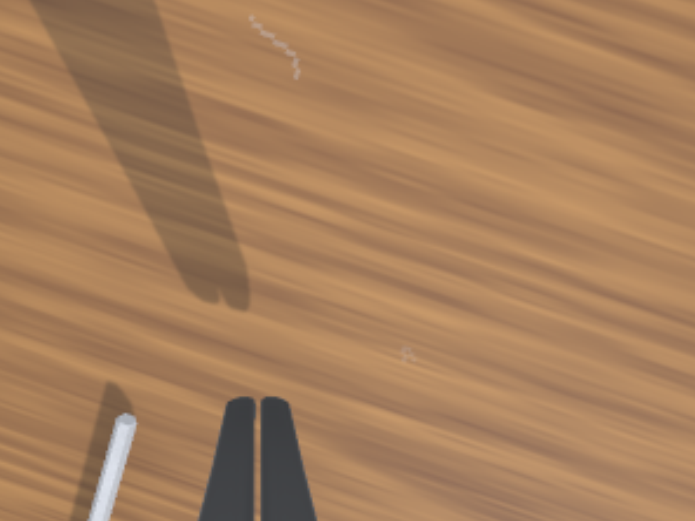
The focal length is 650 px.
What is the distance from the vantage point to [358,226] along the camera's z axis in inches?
4.29

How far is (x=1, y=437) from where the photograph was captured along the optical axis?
0.409 feet

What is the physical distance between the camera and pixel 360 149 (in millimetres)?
104

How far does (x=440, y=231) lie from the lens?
0.359 feet

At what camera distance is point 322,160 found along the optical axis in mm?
105

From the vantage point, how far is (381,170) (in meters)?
0.106

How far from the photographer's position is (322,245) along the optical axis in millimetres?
110
